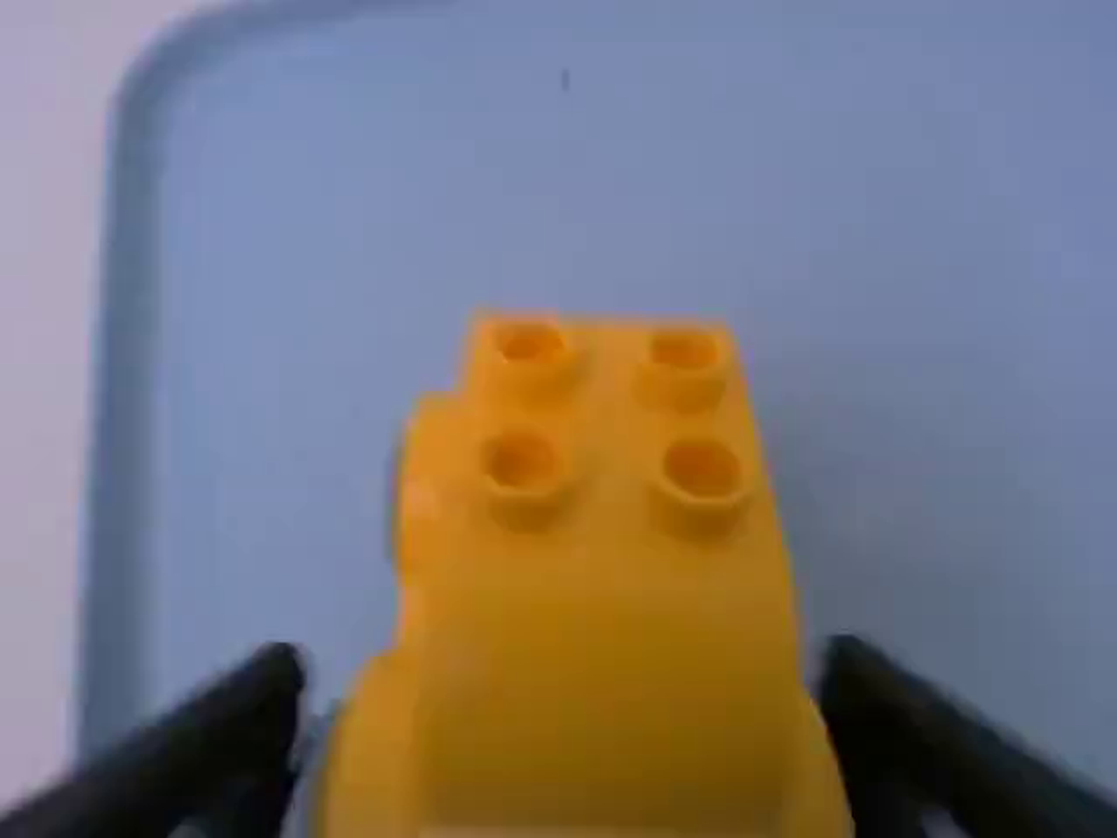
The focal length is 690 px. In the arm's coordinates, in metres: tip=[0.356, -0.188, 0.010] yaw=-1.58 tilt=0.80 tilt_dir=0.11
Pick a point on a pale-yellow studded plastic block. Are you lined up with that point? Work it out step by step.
Pale-yellow studded plastic block: pixel (590, 667)
Where the gripper would land, going straight down: (565, 678)
Error right in the picture ≈ 0.007 m
Error up in the picture ≈ 0.001 m
Picture right, in the arm's axes = (cos(yaw), sin(yaw)) = (cos(-1.58), sin(-1.58)) = (-0.009, -1.000)
Picture up, in the arm's axes = (-sin(yaw), cos(yaw)) = (1.000, -0.009)
Move = error right * picture right + error up * picture up = 0.007 * (-0.009, -1.000) + 0.001 * (1.000, -0.009) = (0.001, -0.007) m
New position = tip + move = (0.356, -0.188) + (0.001, -0.007) = (0.357, -0.195) m
Length of the move = sqrt(0.001^2 + (-0.007)^2) = 0.007 m
Lined up (within 0.02 m)? 0.007 < 0.02, so yes
